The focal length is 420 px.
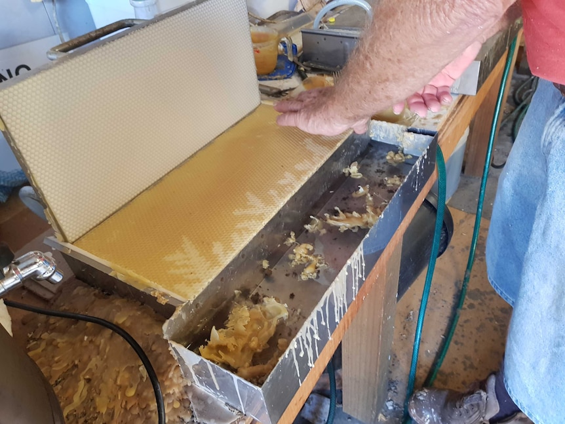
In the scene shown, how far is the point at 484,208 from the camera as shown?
181 cm

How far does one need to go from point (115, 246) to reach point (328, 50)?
771 millimetres

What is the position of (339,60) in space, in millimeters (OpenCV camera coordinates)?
(150, -397, 1104)

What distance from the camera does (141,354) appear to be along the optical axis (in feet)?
1.72

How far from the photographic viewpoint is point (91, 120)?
0.60 meters

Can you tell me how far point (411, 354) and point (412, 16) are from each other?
43.9 inches

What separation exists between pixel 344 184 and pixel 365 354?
1.42 ft

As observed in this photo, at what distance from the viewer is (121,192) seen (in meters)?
0.67

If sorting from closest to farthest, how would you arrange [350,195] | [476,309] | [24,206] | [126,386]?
1. [126,386]
2. [350,195]
3. [24,206]
4. [476,309]

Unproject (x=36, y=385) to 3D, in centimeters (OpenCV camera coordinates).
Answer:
(-24, 17, 41)

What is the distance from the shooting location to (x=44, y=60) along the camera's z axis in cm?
125

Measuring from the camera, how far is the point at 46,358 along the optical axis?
1.81 feet

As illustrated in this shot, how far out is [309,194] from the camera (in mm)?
742

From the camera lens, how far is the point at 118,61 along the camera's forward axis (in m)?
0.62

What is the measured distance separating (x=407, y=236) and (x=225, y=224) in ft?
2.04

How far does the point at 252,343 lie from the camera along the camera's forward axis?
0.55 metres

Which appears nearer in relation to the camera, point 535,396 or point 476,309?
point 535,396

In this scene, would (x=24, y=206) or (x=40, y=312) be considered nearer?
(x=40, y=312)

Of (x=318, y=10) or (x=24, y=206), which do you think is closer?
(x=24, y=206)

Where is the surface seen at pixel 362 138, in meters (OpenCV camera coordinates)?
(0.16, -0.15, 0.85)

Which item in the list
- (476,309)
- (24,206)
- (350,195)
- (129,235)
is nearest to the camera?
(129,235)

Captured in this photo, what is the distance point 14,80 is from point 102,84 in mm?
119

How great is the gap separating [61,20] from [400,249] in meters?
1.18
